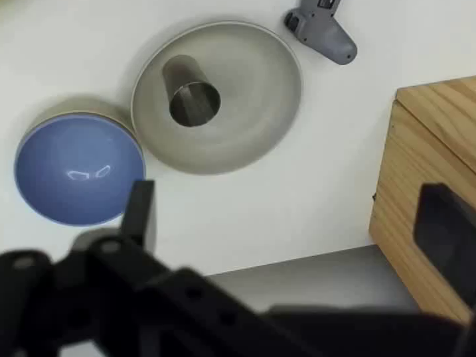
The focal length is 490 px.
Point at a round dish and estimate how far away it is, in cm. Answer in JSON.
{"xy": [246, 60], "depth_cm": 62.7}
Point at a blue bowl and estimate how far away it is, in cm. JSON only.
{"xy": [78, 159], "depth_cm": 62.3}
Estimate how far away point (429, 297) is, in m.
0.72
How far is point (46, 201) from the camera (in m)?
0.59
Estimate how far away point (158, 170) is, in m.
0.71
